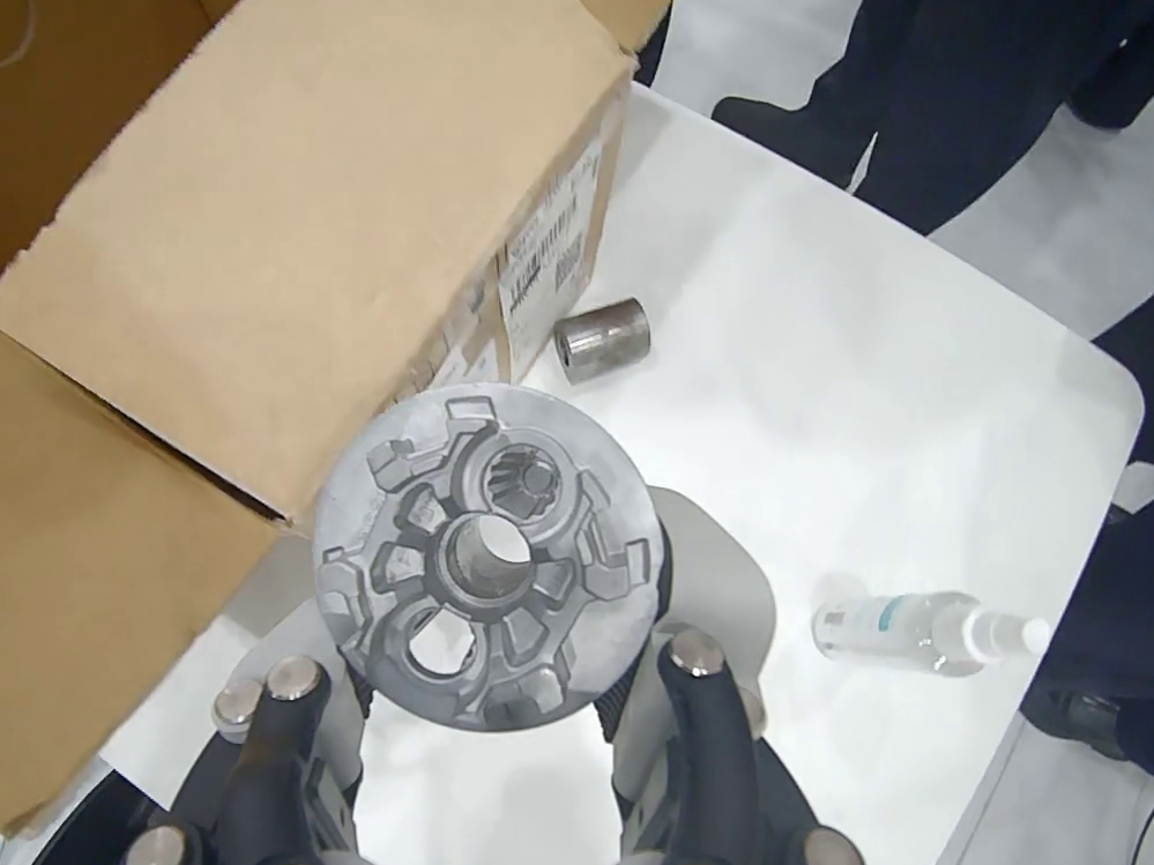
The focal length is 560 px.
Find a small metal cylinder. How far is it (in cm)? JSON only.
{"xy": [600, 344], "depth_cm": 33.4}
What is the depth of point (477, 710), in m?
0.092
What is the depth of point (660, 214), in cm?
37.7
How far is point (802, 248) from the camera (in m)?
0.370
